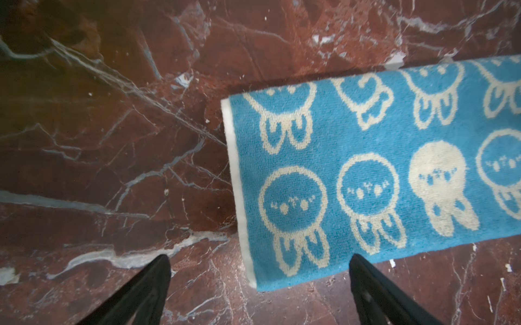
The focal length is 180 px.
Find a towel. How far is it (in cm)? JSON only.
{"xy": [375, 164], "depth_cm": 14.2}
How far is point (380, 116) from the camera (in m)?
0.14
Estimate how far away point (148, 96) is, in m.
0.14
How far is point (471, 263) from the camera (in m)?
0.17
